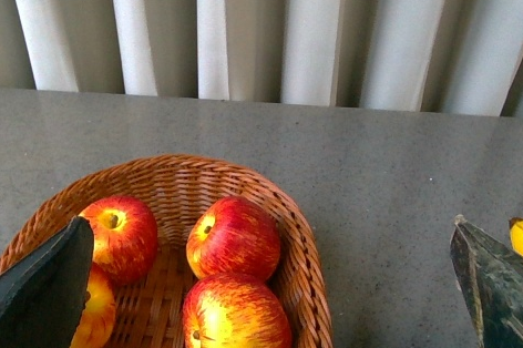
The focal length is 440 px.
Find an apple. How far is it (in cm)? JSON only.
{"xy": [234, 319], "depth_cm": 26.5}
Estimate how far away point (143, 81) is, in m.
0.686
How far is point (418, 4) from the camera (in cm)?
58.9
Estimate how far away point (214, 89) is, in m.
0.689
